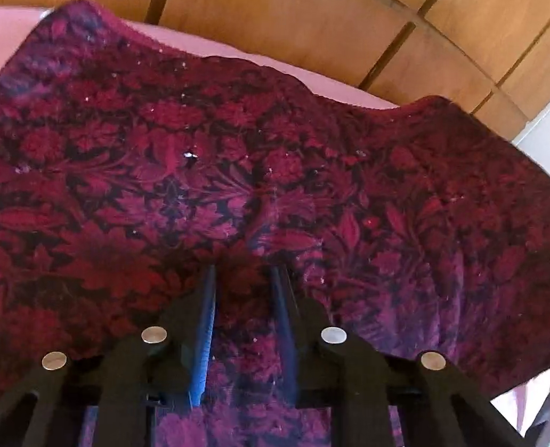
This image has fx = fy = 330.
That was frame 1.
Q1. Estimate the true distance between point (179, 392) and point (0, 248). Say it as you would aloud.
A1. ten centimetres

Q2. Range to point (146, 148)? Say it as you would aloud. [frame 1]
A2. fifteen centimetres

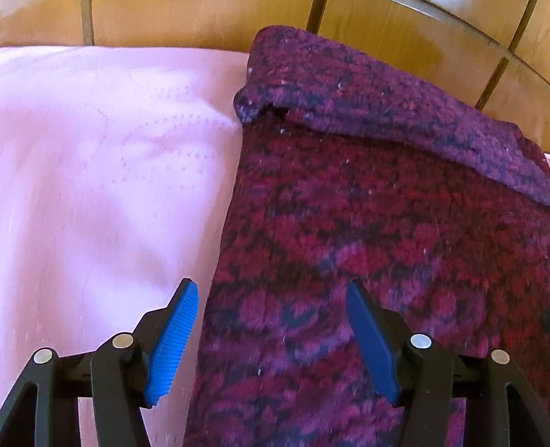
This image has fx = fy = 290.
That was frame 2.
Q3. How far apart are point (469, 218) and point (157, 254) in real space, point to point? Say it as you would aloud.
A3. twenty-one centimetres

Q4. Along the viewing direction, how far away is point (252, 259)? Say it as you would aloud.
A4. fourteen centimetres

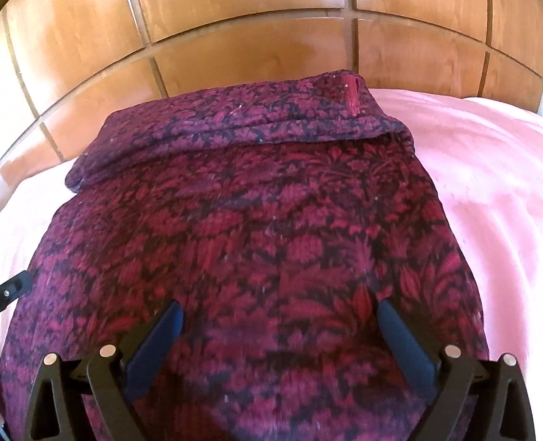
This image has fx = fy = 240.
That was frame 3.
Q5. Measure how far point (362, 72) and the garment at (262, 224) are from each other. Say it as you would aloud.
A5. forty-seven centimetres

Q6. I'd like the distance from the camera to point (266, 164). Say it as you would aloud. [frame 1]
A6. eighteen centimetres

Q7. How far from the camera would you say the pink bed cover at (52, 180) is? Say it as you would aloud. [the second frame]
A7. eighteen centimetres

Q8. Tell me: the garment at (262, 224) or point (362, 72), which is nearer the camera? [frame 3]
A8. the garment at (262, 224)

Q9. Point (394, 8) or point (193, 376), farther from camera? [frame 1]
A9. point (394, 8)

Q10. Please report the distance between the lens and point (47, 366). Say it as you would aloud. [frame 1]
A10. seven centimetres

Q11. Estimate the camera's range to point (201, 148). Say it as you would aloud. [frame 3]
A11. twenty-one centimetres

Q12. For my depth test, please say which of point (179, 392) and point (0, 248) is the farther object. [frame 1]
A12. point (0, 248)

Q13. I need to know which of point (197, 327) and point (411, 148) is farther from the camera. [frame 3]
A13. point (411, 148)

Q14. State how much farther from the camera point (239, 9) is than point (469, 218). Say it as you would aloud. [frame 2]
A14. sixteen centimetres

